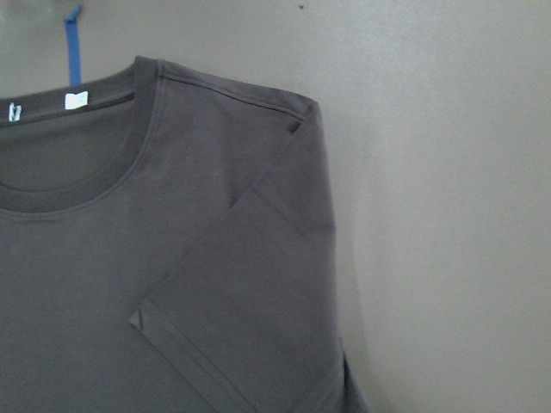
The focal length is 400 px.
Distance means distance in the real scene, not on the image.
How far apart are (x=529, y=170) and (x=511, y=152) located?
18mm

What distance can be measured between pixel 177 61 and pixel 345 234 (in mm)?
189

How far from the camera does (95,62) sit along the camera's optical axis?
32.1 cm

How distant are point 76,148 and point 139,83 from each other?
0.240 feet

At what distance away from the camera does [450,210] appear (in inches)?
11.44

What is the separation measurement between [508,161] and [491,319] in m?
0.115

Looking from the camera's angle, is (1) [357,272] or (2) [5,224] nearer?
(1) [357,272]

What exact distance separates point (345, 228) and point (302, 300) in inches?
2.45

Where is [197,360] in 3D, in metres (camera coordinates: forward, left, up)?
(0.297, 0.059, -0.116)

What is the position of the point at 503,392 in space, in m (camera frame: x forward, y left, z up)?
(0.279, -0.160, -0.132)

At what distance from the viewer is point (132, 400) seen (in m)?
0.300

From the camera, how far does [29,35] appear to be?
32.6cm

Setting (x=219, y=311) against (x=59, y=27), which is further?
(x=59, y=27)

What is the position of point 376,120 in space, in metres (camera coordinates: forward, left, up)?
(0.299, -0.075, 0.064)

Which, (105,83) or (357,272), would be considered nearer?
(357,272)

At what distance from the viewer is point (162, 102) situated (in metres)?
0.313

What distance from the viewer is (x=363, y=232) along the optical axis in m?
0.295

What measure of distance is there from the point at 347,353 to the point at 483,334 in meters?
0.097

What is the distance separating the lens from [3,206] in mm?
319

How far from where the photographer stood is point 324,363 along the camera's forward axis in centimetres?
28.5

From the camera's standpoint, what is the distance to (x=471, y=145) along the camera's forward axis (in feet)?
0.958
